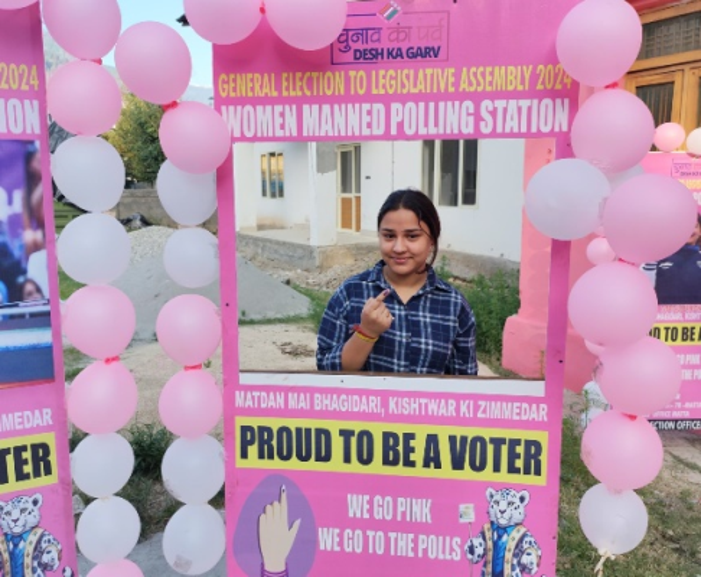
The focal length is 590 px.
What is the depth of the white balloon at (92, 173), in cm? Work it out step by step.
Edge pixels: (87, 136), (88, 211)
Physical size ~ 24.9 cm
Size in pixels = sqrt((88 - 87)**2 + (211 - 136)**2) = 75 px
Distance = focal length * physical size / size in pixels = 590 * 24.9 / 75 = 195.9 cm
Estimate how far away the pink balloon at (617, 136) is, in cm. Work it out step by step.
Edge pixels: (611, 89), (611, 173)
Physical size ~ 24.6 cm
Size in pixels = 173 - 89 = 84 px
Distance = focal length * physical size / size in pixels = 590 * 24.6 / 84 = 172.8 cm
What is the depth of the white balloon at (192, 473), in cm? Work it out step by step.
Edge pixels: (201, 436), (201, 503)
Physical size ~ 23.9 cm
Size in pixels = 503 - 436 = 67 px
Distance = focal length * physical size / size in pixels = 590 * 23.9 / 67 = 210.5 cm
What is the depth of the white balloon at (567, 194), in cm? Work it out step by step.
Edge pixels: (525, 192), (609, 192)
Physical size ~ 24.1 cm
Size in pixels = 609 - 525 = 84 px
Distance = focal length * physical size / size in pixels = 590 * 24.1 / 84 = 169.3 cm
